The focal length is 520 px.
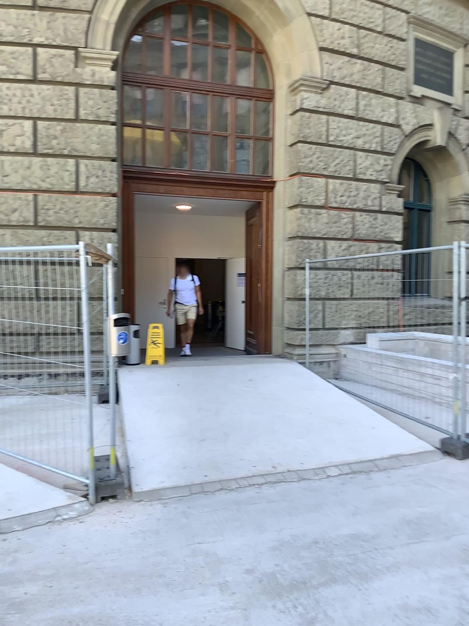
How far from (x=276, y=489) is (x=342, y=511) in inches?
24.8

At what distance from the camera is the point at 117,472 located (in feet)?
13.5

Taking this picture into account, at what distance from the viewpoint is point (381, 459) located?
4.71 m

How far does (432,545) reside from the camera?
322 centimetres

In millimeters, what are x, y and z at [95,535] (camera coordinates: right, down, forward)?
(-913, 1514, 3432)

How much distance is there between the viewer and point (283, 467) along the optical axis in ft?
14.8

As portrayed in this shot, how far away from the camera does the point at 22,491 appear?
13.1 ft

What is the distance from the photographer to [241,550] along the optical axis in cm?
321

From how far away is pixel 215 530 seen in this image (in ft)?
11.4

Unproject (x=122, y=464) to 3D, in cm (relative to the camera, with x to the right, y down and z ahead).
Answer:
(-97, 138, 453)

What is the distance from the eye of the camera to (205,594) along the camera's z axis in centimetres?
278

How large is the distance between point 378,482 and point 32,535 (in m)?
2.68

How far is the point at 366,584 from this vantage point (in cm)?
283

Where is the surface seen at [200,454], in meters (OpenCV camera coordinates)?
(-0.30, 1.35, 4.73)
